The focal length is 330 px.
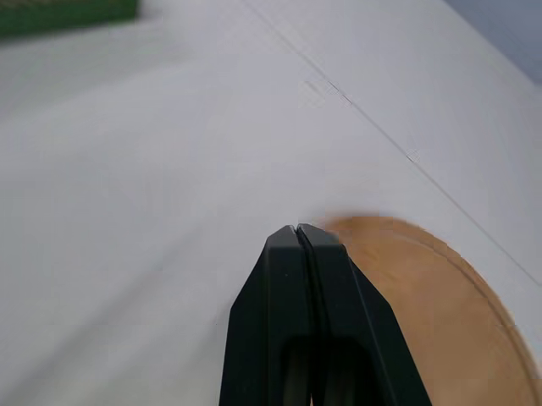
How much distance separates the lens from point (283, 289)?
65 mm

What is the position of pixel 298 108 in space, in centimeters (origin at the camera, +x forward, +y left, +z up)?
(25.0, -1.9, 7.3)

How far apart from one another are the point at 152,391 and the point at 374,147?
0.22 metres

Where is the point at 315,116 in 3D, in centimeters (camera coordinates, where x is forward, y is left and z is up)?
(25.4, -3.3, 6.8)

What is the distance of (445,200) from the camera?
267mm

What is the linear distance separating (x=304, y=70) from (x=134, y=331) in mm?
224

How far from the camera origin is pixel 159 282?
0.529 feet

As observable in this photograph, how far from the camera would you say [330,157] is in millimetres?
241

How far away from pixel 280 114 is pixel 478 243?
18.5 cm

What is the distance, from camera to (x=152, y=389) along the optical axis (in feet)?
0.48

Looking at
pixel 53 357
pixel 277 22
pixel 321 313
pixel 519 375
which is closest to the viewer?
pixel 321 313

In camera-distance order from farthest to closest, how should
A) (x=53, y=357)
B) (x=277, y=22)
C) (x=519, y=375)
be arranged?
(x=277, y=22) → (x=519, y=375) → (x=53, y=357)

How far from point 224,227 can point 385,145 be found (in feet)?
0.51

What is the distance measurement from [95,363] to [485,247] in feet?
0.91

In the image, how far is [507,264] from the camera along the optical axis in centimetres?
26.3

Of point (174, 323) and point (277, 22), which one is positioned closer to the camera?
point (174, 323)

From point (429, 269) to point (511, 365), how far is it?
0.265ft

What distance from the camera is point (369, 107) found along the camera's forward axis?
289mm

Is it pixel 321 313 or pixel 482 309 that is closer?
pixel 321 313

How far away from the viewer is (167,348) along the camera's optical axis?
0.15 m

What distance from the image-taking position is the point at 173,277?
0.538ft

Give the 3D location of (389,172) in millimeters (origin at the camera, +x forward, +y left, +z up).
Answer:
(258, -90, 25)
